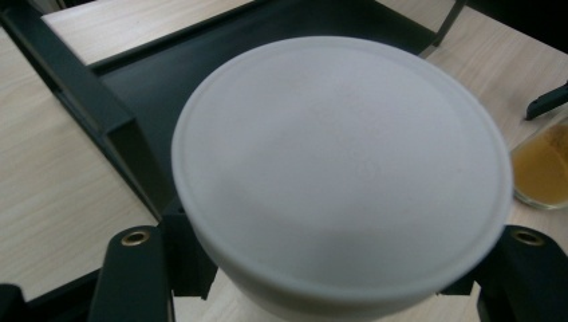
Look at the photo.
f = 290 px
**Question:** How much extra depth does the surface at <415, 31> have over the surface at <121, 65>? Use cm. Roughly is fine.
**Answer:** 11

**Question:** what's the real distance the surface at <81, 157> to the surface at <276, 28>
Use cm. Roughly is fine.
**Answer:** 26

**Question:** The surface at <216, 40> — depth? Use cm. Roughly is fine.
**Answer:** 33

